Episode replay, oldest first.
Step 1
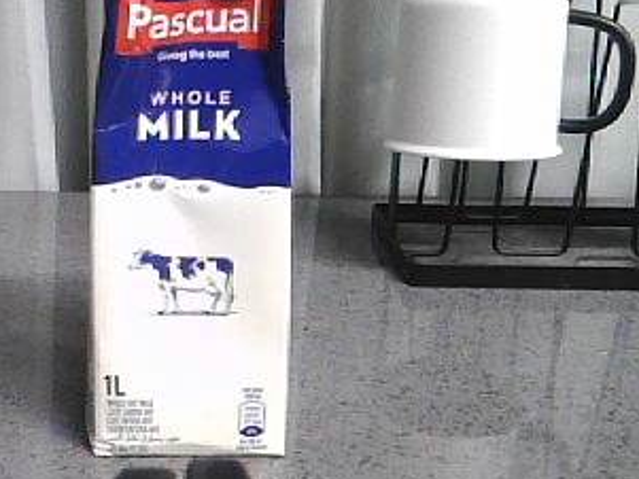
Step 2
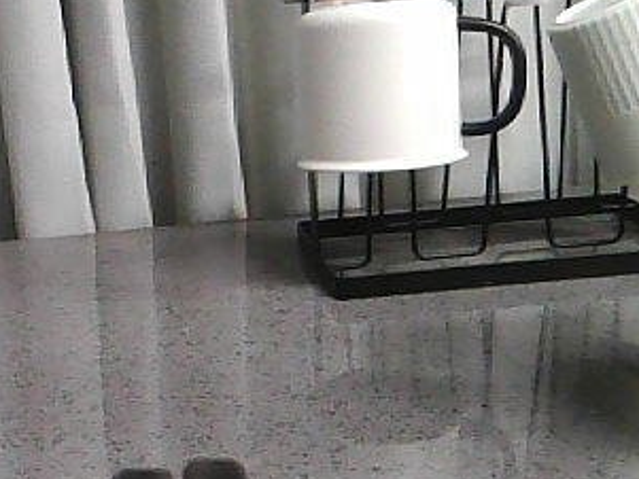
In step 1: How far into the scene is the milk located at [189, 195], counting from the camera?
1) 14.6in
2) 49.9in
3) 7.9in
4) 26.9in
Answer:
1
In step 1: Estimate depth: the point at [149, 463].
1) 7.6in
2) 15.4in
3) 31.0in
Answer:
2
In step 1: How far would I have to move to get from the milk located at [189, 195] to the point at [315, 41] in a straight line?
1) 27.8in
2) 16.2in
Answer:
2
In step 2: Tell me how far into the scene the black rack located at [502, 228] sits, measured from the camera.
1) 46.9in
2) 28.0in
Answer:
2
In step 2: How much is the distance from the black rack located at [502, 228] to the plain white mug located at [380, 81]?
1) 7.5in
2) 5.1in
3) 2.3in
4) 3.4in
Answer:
1
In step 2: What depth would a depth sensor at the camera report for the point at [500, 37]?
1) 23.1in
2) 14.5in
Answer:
1
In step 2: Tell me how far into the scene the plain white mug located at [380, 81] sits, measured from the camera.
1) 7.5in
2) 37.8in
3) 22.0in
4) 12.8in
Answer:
3
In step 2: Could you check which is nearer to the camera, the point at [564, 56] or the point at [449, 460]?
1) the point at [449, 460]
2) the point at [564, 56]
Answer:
1
